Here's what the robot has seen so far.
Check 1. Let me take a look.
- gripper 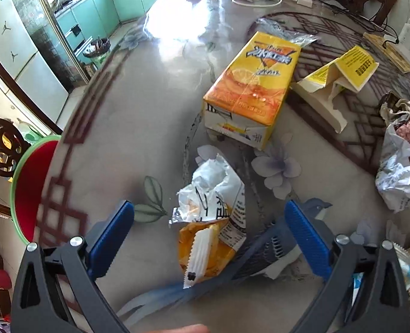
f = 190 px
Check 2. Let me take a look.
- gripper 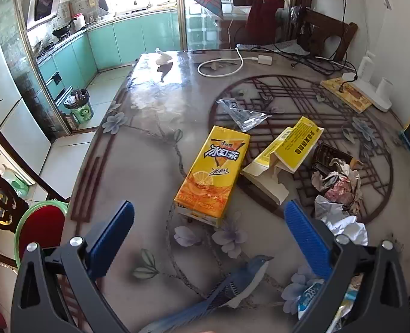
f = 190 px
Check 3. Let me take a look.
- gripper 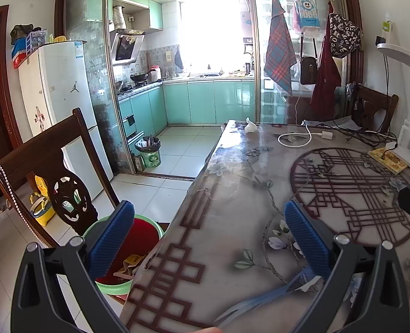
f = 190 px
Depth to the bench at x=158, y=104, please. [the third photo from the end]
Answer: approximately 0.182 m
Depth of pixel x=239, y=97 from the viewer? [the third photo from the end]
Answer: approximately 0.128 m
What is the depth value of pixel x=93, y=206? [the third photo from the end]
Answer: approximately 0.144 m
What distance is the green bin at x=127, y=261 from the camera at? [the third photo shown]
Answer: approximately 0.463 m
